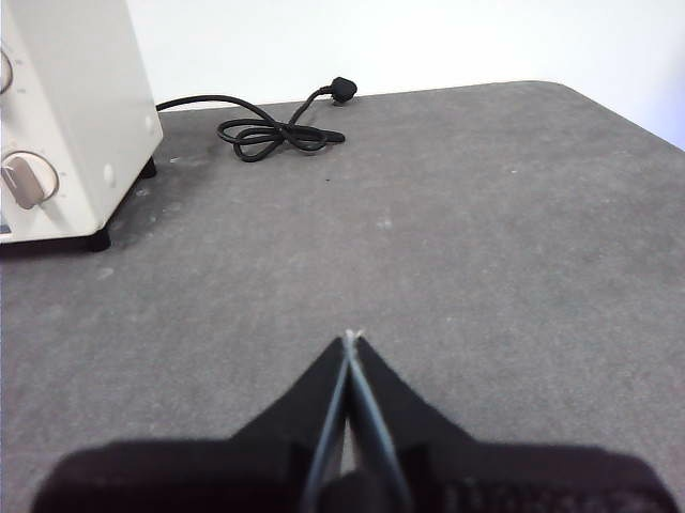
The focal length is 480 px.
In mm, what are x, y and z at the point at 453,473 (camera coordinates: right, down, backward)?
(11, 24, -53)

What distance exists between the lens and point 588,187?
1.468 feet

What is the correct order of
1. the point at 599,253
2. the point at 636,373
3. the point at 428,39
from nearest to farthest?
the point at 636,373 → the point at 599,253 → the point at 428,39

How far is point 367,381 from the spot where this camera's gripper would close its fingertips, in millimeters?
34

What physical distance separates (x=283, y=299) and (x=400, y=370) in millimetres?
102

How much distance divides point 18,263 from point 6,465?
20.2 centimetres

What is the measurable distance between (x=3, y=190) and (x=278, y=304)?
8.09 inches

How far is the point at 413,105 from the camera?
2.232ft

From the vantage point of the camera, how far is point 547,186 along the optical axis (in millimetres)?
454

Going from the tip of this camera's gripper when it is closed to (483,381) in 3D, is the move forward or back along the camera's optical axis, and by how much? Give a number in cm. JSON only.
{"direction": "forward", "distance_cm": 13.5}

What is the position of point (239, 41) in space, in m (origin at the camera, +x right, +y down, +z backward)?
(-0.154, -0.296, -0.669)

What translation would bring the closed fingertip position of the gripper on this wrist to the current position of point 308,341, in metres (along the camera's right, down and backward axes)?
(-0.026, 0.028, -0.166)

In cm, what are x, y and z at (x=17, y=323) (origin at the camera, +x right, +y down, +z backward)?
(-22.4, 4.6, -32.5)

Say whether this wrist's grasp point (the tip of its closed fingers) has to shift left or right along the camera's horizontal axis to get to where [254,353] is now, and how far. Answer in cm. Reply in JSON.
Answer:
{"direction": "left", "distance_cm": 5.9}

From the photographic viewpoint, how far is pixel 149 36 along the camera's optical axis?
0.654 meters

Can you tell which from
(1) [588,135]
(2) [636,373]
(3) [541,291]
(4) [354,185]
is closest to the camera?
(2) [636,373]

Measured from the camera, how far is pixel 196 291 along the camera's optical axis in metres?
0.346

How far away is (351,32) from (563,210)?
41.6 centimetres

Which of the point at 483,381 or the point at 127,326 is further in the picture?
the point at 127,326

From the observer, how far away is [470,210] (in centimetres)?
42.7

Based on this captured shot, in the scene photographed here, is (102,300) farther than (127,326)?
Yes

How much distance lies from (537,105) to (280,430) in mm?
669

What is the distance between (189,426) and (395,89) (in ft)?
1.967

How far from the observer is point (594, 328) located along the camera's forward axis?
298 mm

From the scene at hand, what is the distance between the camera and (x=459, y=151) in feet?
1.759

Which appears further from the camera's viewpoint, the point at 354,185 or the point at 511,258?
the point at 354,185

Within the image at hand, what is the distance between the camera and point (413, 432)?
3.19 inches
